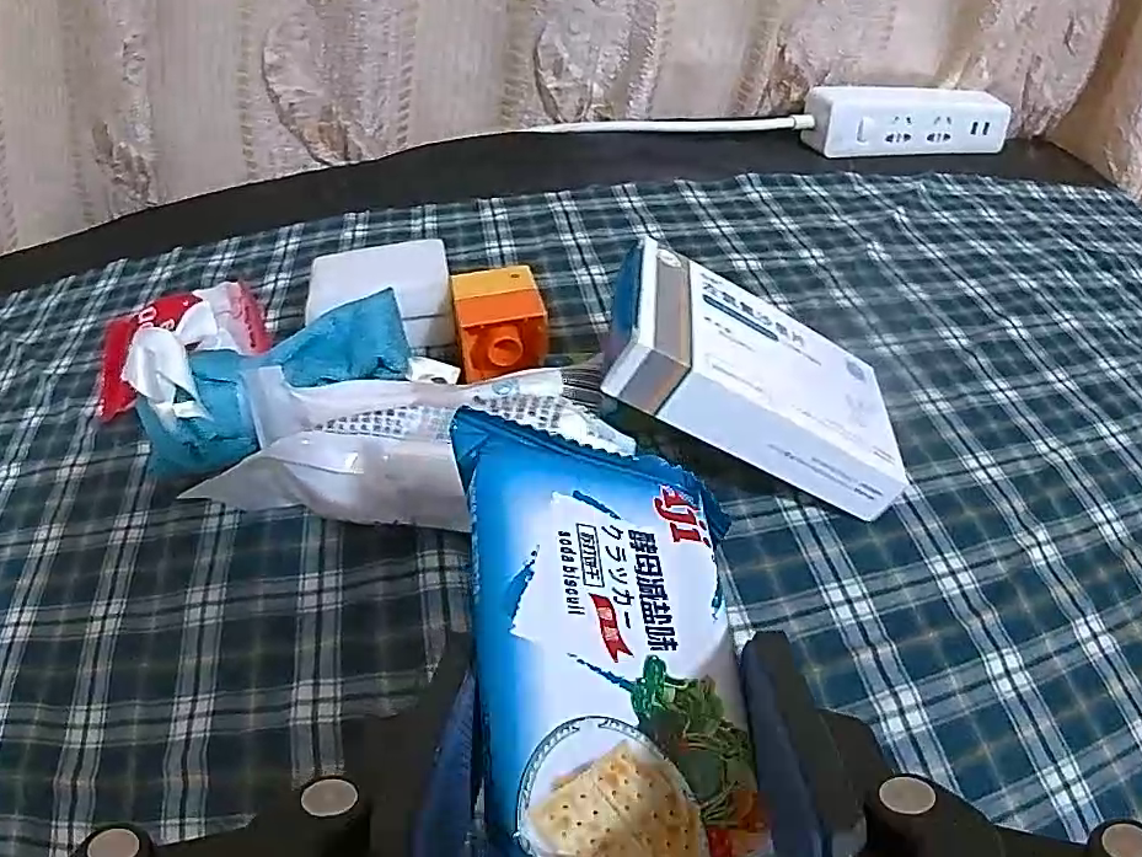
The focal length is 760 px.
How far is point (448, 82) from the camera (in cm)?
42.1
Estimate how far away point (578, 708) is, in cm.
10.1
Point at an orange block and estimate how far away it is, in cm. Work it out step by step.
Location: (499, 309)
Endpoints: (457, 329), (545, 315)
Apparent span = √((545 - 457)² + (329 - 315)²) = 89 px
Real span ≈ 3.2 cm
Depth = focal length × real span / apparent span = 760 × 3.2 / 89 = 27.3 cm
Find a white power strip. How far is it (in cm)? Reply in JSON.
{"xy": [854, 121], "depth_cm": 46.6}
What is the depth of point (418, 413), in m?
0.205
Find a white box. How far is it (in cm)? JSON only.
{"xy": [697, 353], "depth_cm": 20.6}
